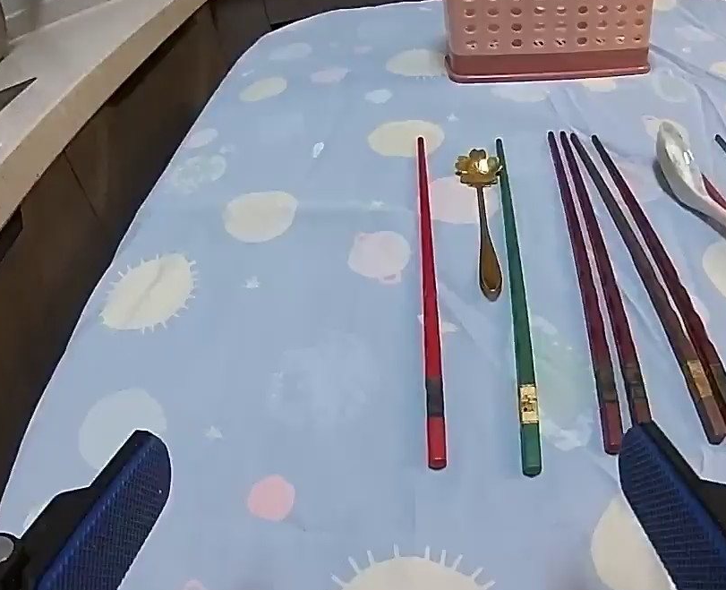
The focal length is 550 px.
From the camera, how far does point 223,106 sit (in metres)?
0.48

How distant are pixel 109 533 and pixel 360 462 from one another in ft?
0.46

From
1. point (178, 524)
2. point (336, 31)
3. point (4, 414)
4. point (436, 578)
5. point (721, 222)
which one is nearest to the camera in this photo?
point (436, 578)

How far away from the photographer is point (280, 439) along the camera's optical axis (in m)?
0.23

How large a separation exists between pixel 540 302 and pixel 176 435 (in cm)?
18.3

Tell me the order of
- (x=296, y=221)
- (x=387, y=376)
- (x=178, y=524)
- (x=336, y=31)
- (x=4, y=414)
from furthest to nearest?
(x=336, y=31) > (x=4, y=414) > (x=296, y=221) > (x=387, y=376) > (x=178, y=524)

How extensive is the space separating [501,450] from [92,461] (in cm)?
18.7

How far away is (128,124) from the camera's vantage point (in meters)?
0.59

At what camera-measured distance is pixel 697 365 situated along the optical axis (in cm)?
20.8

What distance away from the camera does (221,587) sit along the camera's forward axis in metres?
0.18

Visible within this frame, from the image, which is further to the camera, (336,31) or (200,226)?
(336,31)

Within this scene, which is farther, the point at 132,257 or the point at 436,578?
the point at 132,257

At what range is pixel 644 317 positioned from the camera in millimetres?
238

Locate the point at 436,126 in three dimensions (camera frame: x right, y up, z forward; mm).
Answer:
(53, 122, 386)

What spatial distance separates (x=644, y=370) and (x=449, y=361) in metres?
0.09

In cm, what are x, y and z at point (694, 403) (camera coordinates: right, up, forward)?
(14.0, -4.8, 20.1)

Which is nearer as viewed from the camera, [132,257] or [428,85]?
[132,257]

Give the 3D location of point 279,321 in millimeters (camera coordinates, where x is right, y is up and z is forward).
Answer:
(-42, -14, 279)

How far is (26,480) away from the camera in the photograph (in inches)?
9.04

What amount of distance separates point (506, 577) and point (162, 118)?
26.89 inches

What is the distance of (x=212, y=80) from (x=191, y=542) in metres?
0.81

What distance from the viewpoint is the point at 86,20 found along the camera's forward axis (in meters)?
0.74

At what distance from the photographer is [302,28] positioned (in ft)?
1.99
